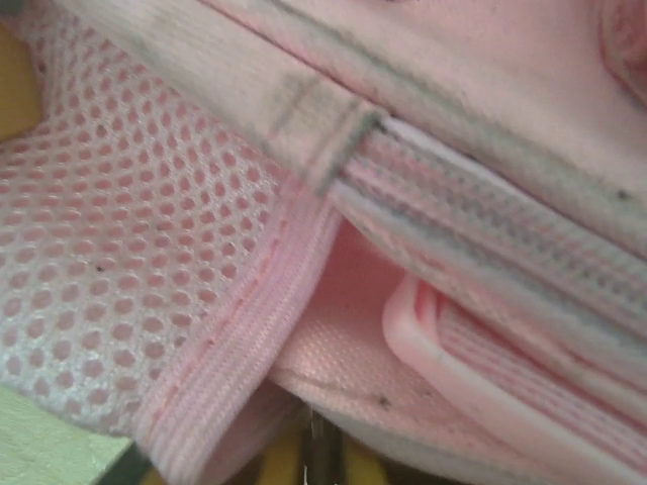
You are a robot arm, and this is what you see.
Range to the spot at x=245, y=455? Answer in mm. Answer: Depth: 59 millimeters.
Range to the spot at x=496, y=448? Answer in mm. Answer: Depth: 59 millimeters.
Range to the spot at x=21, y=417? Answer in mm. Answer: Depth: 140 millimeters.
Range to the spot at x=25, y=440? Answer in mm. Answer: Depth: 138 millimeters.
